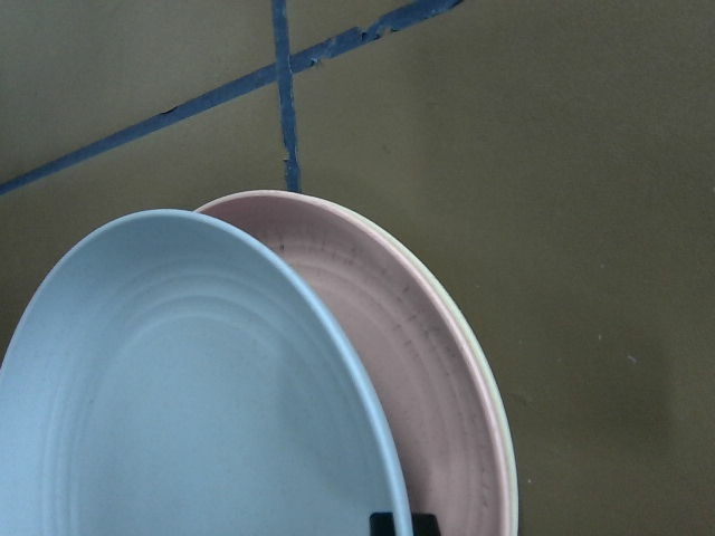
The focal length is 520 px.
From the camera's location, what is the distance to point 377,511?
0.166m

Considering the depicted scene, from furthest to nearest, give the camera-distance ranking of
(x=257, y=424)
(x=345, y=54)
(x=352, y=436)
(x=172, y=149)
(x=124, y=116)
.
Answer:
(x=124, y=116), (x=172, y=149), (x=345, y=54), (x=257, y=424), (x=352, y=436)

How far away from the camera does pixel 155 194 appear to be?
0.324 metres

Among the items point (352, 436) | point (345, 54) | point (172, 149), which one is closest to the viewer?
point (352, 436)

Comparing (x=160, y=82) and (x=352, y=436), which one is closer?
(x=352, y=436)

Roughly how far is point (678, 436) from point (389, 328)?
103 mm

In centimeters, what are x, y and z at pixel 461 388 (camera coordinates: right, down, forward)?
(3.6, 4.2, 17.9)

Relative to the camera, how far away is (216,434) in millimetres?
214

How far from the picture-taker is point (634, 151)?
6.92 inches

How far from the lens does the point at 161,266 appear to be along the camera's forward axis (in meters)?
0.221

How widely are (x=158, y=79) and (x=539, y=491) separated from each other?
30.7 centimetres

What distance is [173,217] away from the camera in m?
0.202

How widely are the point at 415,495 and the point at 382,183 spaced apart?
129mm

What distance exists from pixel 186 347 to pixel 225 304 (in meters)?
0.031

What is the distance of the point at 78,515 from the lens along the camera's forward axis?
24.8 cm

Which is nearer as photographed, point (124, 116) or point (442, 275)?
point (442, 275)

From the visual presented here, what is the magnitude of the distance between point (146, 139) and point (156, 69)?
4.3cm

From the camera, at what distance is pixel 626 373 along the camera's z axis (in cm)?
17.5

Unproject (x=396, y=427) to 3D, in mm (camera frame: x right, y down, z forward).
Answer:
(15, 64, 204)

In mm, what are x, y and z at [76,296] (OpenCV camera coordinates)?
(-131, 14, 239)

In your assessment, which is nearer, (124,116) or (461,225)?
(461,225)

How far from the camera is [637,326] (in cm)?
17.4

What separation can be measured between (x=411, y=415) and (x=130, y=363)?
0.441 feet
